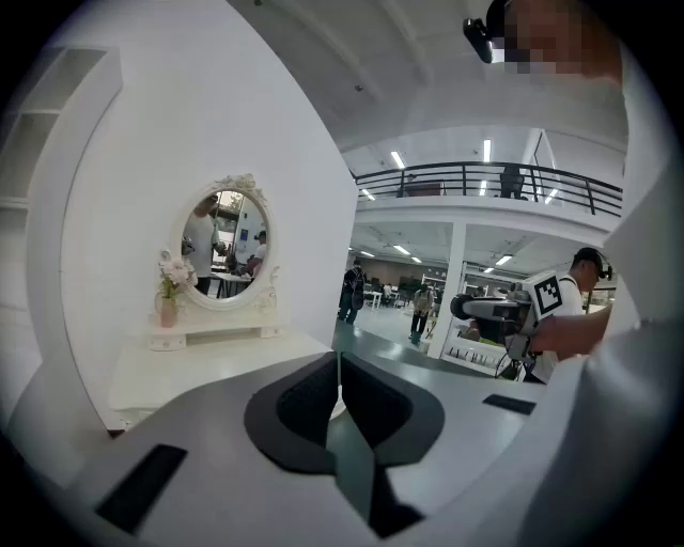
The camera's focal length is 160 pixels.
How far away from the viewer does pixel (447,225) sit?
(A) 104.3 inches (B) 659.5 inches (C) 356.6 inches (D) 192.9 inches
(A) 104.3 inches
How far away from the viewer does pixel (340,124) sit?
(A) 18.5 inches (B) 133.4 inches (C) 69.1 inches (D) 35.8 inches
(B) 133.4 inches
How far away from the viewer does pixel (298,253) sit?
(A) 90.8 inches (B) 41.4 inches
(B) 41.4 inches
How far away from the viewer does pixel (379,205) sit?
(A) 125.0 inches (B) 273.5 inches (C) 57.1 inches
(A) 125.0 inches
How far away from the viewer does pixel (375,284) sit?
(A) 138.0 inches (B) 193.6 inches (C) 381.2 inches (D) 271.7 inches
(B) 193.6 inches
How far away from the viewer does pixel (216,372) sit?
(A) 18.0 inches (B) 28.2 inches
(A) 18.0 inches
